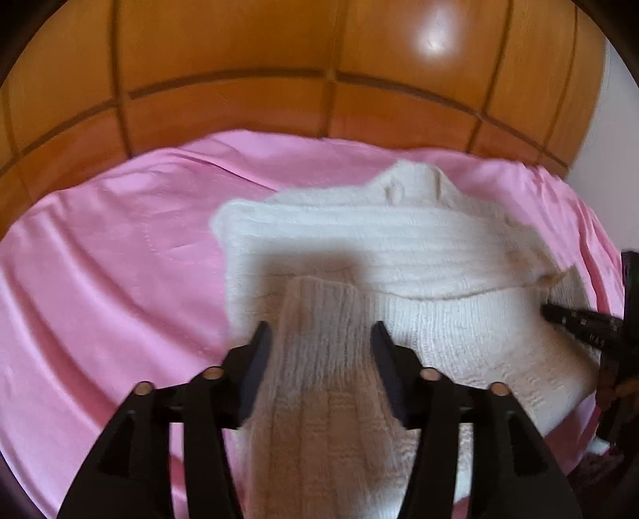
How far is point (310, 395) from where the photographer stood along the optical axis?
5.13 inches

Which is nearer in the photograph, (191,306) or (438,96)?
(191,306)

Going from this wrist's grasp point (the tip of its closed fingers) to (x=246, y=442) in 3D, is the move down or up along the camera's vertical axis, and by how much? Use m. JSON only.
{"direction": "down", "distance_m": 0.062}

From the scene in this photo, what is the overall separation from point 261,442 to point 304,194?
0.204 m

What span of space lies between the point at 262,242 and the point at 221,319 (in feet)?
0.219

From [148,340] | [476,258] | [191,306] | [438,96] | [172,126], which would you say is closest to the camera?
[148,340]

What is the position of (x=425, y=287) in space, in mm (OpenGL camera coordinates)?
(86, -16, -188)

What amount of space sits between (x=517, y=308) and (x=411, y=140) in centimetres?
40.1

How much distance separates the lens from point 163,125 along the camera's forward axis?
290mm

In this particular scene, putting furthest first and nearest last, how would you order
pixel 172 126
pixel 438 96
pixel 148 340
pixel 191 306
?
pixel 438 96 → pixel 172 126 → pixel 191 306 → pixel 148 340

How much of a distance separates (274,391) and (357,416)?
5.0 centimetres

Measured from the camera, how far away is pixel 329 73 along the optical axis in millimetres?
309

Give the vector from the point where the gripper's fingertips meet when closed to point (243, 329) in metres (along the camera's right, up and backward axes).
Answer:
(-0.050, -0.005, -0.021)

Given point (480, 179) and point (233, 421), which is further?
point (480, 179)

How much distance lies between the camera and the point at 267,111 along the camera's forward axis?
0.337 meters

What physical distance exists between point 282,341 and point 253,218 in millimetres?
104

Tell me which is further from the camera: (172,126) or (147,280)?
(172,126)

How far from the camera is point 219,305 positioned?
175 mm

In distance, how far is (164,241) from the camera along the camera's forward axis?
0.664 ft

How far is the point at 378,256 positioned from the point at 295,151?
0.783 feet

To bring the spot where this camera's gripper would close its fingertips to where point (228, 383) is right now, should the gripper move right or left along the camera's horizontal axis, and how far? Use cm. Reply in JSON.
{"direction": "left", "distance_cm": 3.2}

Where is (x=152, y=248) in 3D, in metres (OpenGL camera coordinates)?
(-0.159, 0.019, -0.195)

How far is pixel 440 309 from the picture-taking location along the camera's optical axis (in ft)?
0.581

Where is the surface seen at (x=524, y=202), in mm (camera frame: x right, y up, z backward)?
(462, 149, -405)

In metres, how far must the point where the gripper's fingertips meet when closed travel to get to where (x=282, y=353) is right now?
0.031

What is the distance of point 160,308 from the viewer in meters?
0.163

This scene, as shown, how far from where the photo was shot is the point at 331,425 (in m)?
0.120
